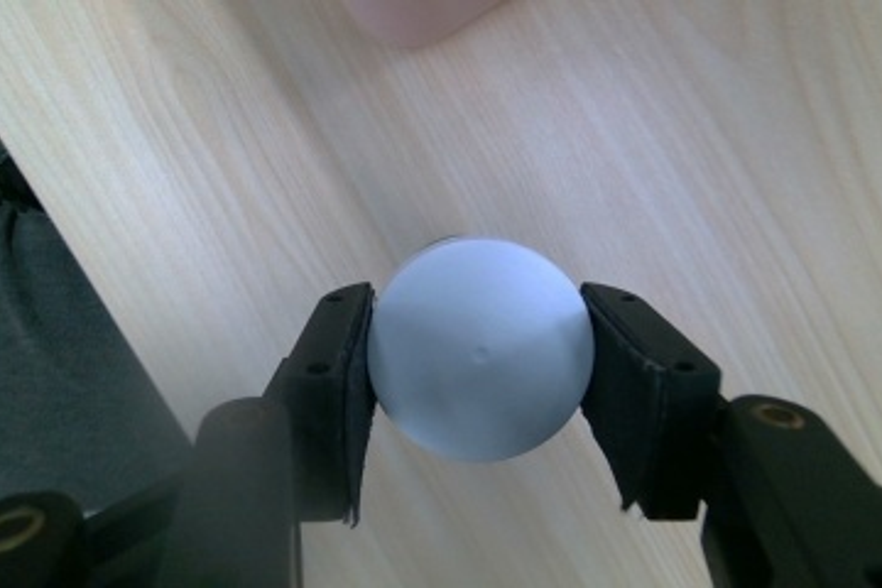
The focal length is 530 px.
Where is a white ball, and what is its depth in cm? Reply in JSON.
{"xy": [481, 341], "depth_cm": 8.9}
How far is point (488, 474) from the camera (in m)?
0.21
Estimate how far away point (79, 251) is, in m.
0.20
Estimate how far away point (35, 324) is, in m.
0.28
